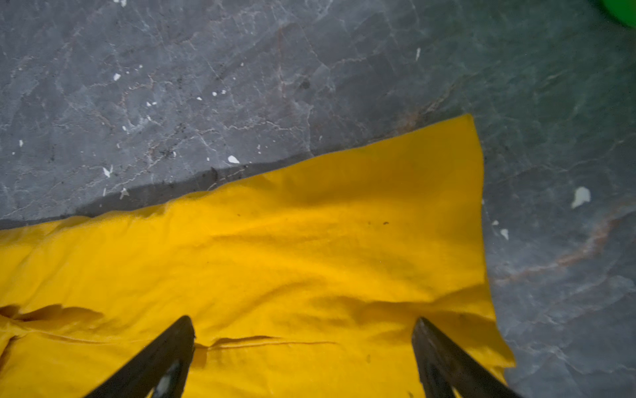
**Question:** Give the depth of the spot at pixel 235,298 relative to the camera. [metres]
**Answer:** 0.173 m.

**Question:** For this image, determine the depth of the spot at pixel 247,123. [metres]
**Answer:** 0.160 m.

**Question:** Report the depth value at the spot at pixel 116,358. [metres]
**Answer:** 0.210 m.

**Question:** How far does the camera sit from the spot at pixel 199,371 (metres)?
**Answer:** 0.190 m.

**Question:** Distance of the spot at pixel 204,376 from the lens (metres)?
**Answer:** 0.189 m.

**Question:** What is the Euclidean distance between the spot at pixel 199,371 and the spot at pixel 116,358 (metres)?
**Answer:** 0.092 m.

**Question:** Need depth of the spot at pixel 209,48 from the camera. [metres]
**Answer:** 0.161 m.

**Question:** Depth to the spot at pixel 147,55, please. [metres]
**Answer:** 0.174 m.

